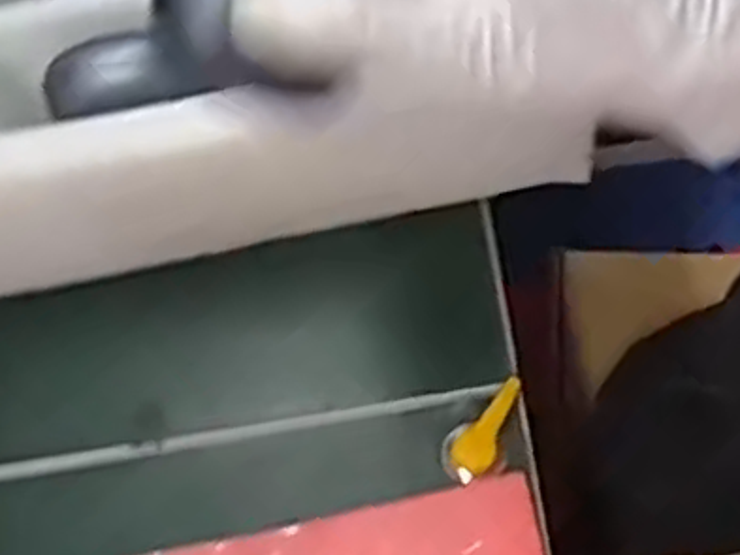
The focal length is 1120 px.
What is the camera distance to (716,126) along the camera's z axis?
30.4 centimetres

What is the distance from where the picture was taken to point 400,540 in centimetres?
40.6

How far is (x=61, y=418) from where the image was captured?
488 mm

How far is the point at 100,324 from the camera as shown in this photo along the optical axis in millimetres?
499

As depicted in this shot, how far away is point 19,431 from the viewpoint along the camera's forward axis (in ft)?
1.575

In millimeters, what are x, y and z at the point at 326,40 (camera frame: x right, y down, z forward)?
(-9, -55, 272)

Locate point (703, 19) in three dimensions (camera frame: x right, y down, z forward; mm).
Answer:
(86, -66, 282)

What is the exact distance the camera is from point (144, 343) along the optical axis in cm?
50.4

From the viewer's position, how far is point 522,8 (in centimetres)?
27.5

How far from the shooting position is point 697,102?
0.296 meters

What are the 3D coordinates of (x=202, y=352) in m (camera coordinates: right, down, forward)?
(-0.070, 0.034, 0.509)

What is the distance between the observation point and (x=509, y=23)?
275mm
